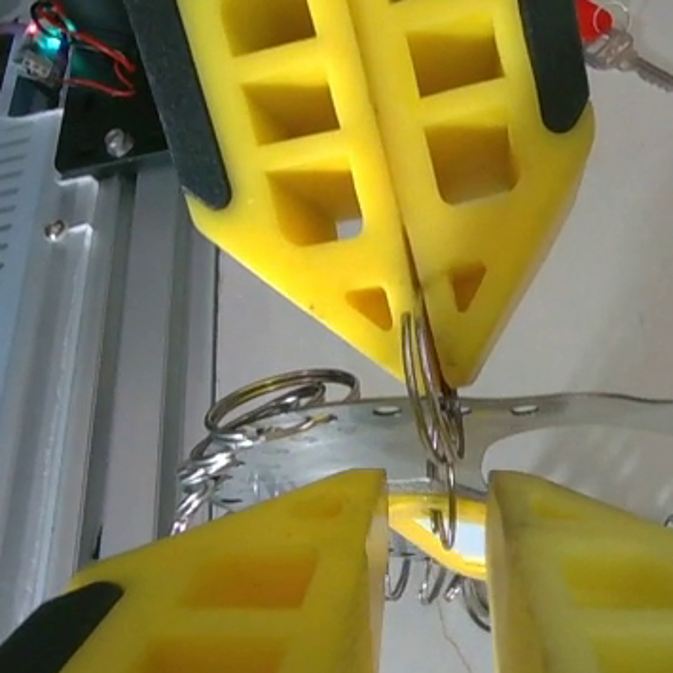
If I draw an arrow from the gripper to the red-headed key at (594, 19), does it point right or left?

right

In a selfie-style mirrored version of this photo, is the red-headed key at (594, 19) on the left side?

yes

